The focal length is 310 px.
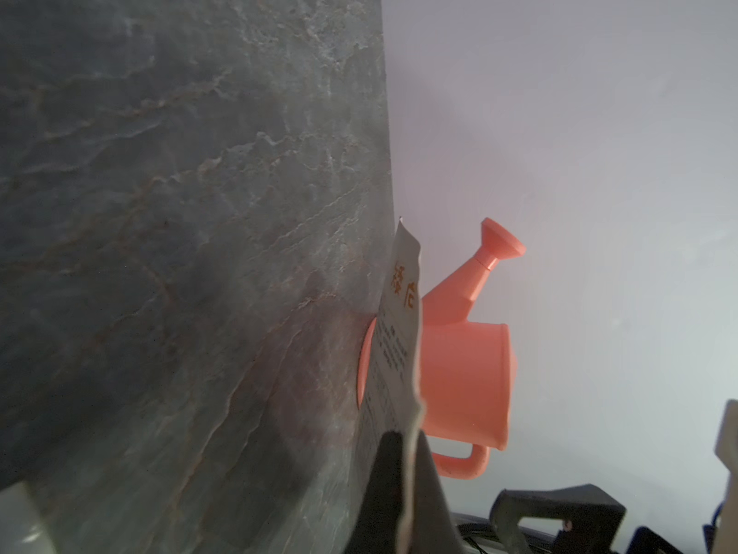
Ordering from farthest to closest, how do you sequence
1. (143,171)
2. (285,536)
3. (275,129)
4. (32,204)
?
(285,536), (275,129), (143,171), (32,204)

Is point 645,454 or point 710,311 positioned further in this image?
point 645,454

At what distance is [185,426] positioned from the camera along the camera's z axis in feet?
0.381

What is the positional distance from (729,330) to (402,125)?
1.403 ft

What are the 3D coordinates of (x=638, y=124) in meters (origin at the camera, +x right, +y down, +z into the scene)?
(0.265, -0.140, 0.281)

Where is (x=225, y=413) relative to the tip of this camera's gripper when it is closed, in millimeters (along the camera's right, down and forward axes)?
(-66, 2, 36)

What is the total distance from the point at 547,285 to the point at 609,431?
229mm

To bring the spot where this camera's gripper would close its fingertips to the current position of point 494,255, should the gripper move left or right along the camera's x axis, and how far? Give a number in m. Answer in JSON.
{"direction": "right", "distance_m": 0.095}

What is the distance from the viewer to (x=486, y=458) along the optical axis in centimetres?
26.0

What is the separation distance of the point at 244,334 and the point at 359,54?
21.0 cm

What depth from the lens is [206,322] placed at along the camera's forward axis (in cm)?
12.2

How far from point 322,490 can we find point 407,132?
30.6 cm

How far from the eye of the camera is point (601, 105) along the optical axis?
0.283 meters

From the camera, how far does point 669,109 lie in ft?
0.886

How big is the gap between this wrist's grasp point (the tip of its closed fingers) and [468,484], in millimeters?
537

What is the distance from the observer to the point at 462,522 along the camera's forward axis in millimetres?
558

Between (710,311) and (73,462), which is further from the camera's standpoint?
(710,311)

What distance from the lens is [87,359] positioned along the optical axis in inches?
3.51

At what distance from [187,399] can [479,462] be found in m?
0.240

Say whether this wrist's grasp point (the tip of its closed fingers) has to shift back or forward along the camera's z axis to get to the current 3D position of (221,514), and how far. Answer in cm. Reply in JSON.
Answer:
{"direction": "forward", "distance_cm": 3.7}

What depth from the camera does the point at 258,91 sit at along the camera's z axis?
142 mm

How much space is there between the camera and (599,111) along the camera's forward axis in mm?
285

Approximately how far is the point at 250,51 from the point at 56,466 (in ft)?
0.478

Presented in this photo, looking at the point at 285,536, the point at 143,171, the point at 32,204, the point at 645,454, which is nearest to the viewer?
the point at 32,204

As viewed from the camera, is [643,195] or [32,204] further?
[643,195]

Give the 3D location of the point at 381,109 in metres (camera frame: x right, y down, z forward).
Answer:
(0.012, -0.143, 0.281)

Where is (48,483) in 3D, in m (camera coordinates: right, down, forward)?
(-0.078, 0.047, 0.083)
